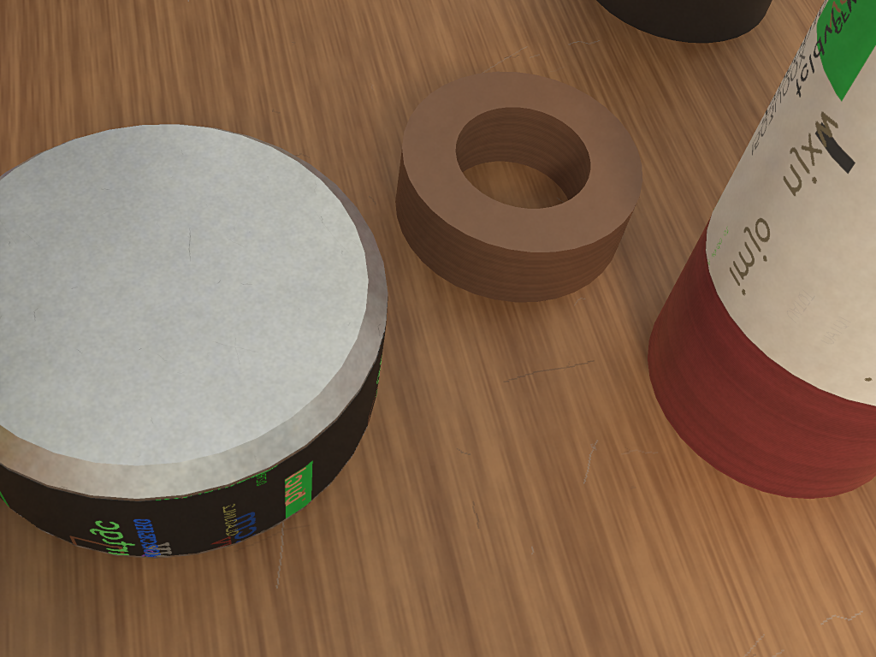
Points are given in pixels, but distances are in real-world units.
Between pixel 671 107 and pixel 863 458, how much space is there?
119 mm

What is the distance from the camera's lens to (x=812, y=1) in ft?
1.026

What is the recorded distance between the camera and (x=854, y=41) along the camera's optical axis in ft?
0.473

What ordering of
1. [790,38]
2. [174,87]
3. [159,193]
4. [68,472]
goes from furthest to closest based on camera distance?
[790,38] → [174,87] → [159,193] → [68,472]

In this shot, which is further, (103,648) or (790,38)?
(790,38)

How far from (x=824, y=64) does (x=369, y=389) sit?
0.316 ft

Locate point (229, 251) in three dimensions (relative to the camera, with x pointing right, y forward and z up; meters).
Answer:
(-0.039, 0.190, 0.015)

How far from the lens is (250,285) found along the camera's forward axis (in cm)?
18.6

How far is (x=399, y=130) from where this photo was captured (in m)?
0.261

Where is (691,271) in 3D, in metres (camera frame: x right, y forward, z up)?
(0.052, 0.206, 0.012)

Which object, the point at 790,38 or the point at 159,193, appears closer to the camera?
the point at 159,193

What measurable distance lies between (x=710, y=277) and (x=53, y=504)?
127 millimetres

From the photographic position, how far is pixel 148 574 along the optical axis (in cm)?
18.9

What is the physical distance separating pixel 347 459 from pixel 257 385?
0.034 meters

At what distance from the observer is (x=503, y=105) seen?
0.243 meters

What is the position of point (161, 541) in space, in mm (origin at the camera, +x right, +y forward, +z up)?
(-50, 180, -38)

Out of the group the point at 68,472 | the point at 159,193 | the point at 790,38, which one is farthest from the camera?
the point at 790,38

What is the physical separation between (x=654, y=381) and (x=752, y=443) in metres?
0.028

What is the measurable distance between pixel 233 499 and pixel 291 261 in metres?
0.046

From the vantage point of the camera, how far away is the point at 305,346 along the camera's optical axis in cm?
18.0

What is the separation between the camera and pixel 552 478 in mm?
210

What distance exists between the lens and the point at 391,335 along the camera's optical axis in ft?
0.740
